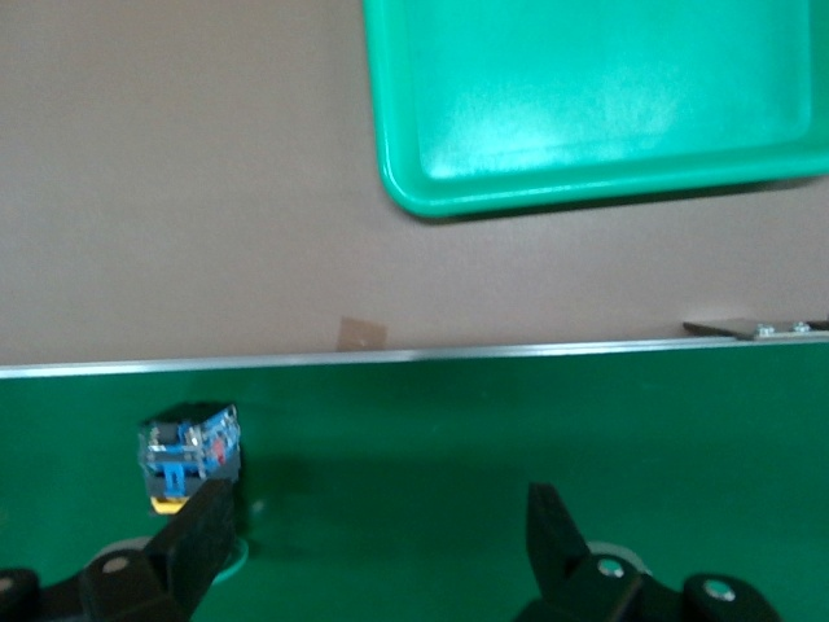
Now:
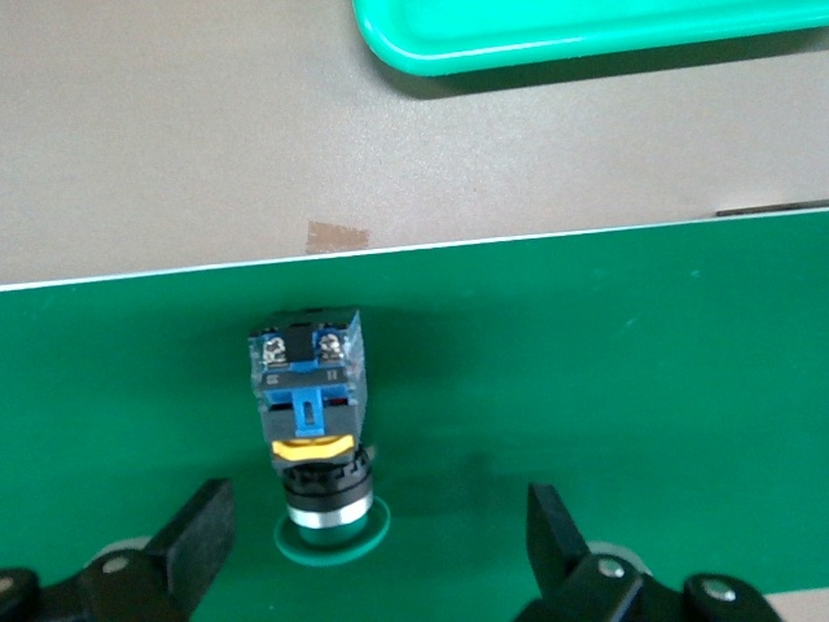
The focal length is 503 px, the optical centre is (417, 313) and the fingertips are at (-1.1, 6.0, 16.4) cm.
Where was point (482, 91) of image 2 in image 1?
[484, 220]
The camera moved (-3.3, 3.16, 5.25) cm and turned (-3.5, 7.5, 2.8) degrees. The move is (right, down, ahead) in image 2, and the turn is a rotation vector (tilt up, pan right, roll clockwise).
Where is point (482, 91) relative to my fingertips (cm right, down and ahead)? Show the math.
Match in image 1: (484, 220)
Lens distortion: small
Without the rotation = (484, 220) rotated by (3.5, -7.5, -2.8) degrees = (413, 187)
Parallax in y = 187 - 91 = 96 px
Pixels from centre = 187 - 313 = -126 px
Depth = (focal length * move down - pixels from centre * move ahead) / parallax = (503 * 3.16 - (-126) * 5.25) / 96 = (1589.48 - (-661.5)) / 96 = 2250.98 / 96 = 23.4 cm
Right of the camera = (x - centre x) * depth / focal length = (482 - 417) * 23.4 / 503 = 3.0 cm
Down from the camera = (y - centre y) * depth / focal length = (91 - 313) * 23.4 / 503 = -10.3 cm
From the fingertips = (right, down, depth) - fingertips = (3.0, -10.3, 23.4) - (-1.1, 6.0, 16.4) = (4.1, -16.3, 7.0) cm
Is that point where the fingertips would close? no
